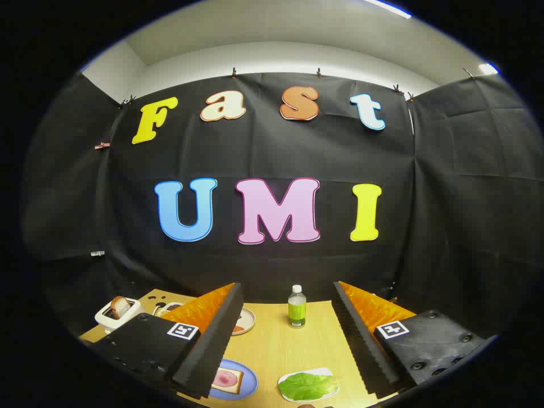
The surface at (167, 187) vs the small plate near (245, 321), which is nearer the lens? The small plate near (245, 321).
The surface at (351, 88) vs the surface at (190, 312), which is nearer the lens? The surface at (190, 312).
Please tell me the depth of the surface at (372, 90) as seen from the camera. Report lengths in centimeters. 80.8 centimetres.
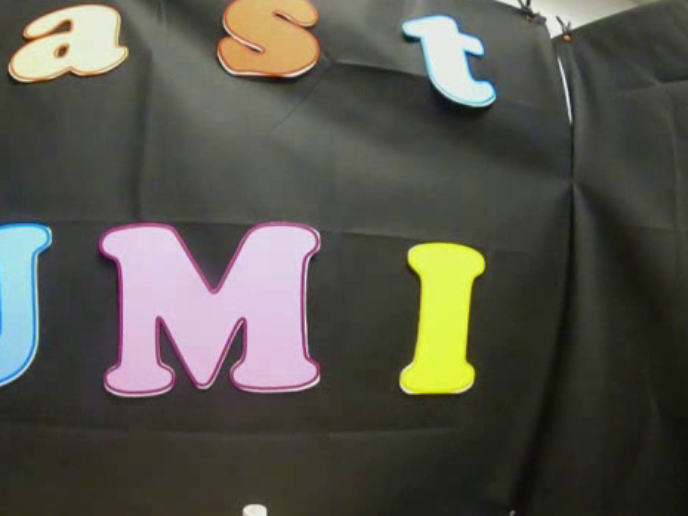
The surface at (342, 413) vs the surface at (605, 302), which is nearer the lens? The surface at (342, 413).
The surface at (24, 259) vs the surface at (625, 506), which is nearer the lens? The surface at (24, 259).
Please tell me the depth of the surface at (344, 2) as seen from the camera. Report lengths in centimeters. 91.9 centimetres.
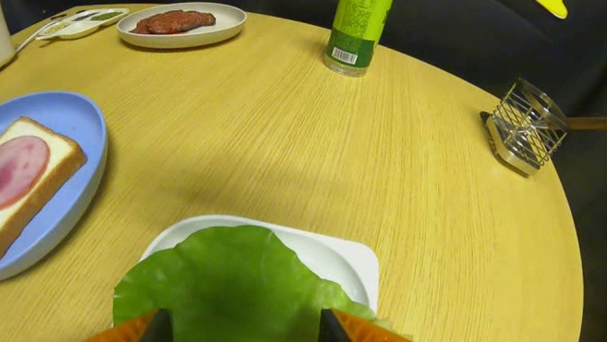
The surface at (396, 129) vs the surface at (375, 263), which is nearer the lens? The surface at (375, 263).
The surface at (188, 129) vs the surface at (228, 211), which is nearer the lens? The surface at (228, 211).
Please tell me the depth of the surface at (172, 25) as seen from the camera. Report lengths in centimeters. 36.6 centimetres.
